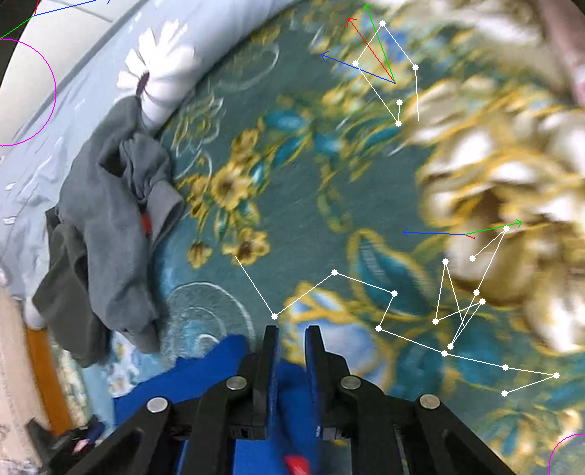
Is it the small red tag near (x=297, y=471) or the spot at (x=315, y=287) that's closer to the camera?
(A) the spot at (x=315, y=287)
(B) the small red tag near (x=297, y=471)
B
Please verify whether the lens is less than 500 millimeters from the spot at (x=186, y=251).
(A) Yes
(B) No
A
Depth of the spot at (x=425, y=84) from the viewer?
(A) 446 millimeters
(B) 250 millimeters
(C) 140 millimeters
C
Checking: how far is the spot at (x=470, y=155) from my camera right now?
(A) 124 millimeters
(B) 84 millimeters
A
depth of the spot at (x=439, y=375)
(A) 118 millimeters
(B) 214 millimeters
A
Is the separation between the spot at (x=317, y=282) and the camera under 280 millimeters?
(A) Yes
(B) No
A
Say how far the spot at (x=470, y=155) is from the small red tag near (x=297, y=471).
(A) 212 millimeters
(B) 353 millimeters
A
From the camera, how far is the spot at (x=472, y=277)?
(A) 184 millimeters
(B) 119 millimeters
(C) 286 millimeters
B
